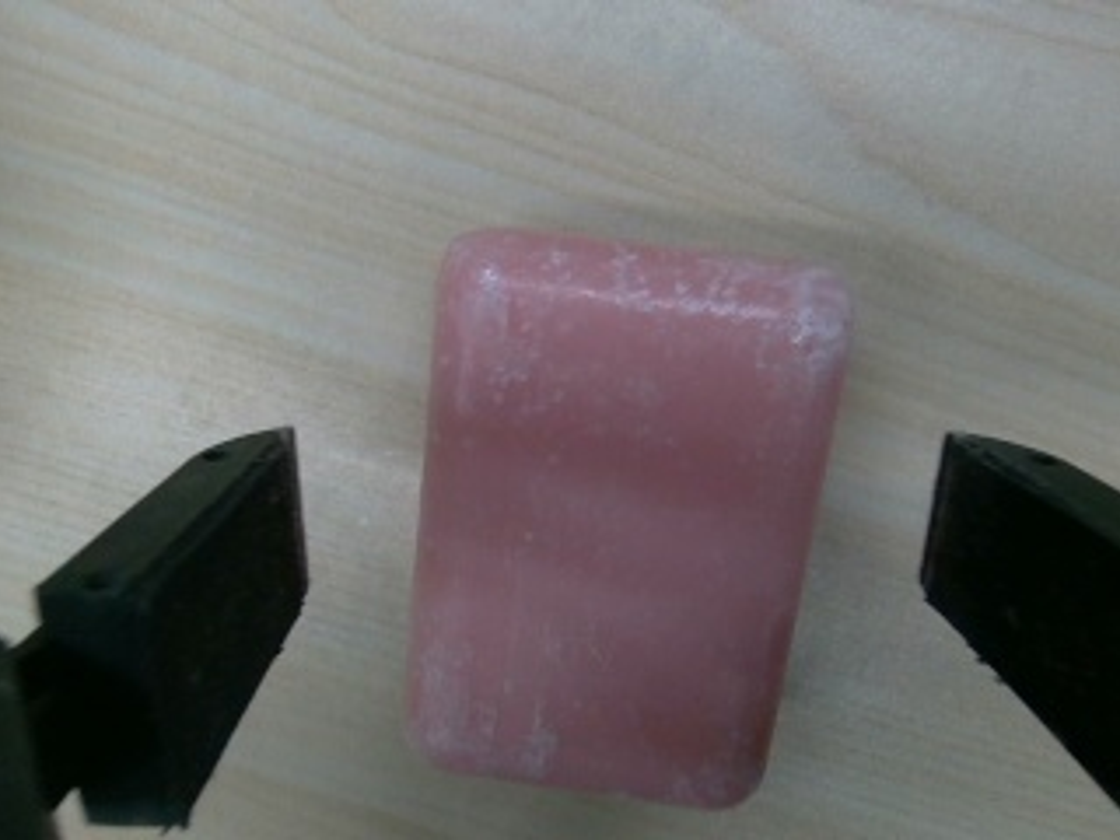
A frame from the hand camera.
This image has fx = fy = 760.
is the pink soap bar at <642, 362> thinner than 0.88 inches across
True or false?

false

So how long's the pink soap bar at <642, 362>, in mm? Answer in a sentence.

A ruler laid along the pink soap bar at <642, 362> would read about 73 millimeters.

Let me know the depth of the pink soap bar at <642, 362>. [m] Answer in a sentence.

From the viewpoint of this photo, the pink soap bar at <642, 362> is 0.093 meters away.

